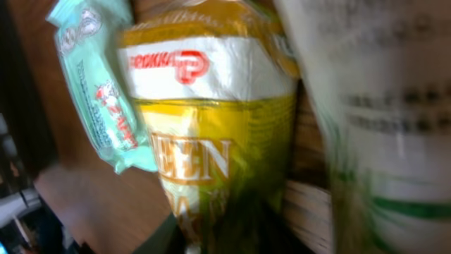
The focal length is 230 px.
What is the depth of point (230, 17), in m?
0.072
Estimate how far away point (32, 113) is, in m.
0.340
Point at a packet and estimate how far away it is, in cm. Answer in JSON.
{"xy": [212, 67], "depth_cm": 7.1}
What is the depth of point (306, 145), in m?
0.094
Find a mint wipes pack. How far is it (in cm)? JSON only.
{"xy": [89, 20], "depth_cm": 12.7}
